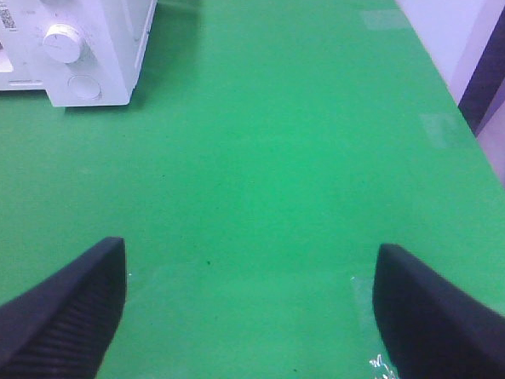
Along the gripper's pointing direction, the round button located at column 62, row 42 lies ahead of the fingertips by 34.4 cm.
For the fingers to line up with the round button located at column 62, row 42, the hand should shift 18.4 cm to the left.
